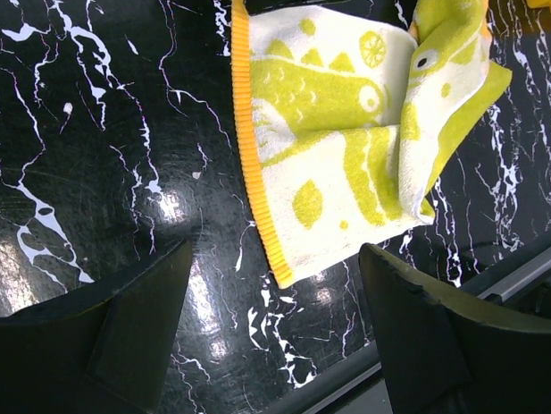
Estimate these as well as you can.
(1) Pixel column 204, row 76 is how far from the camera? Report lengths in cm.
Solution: 25.8 cm.
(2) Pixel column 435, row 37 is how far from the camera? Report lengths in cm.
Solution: 31.7 cm.
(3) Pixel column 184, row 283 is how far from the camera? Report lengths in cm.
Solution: 14.5 cm.
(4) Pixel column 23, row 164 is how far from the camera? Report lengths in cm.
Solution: 20.9 cm.
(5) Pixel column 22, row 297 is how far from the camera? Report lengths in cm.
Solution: 20.9 cm.
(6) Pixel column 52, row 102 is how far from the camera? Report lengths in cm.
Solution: 21.5 cm.
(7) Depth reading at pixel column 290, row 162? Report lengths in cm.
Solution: 28.3 cm.
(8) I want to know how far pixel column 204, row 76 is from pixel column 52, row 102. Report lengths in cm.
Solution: 10.1 cm.
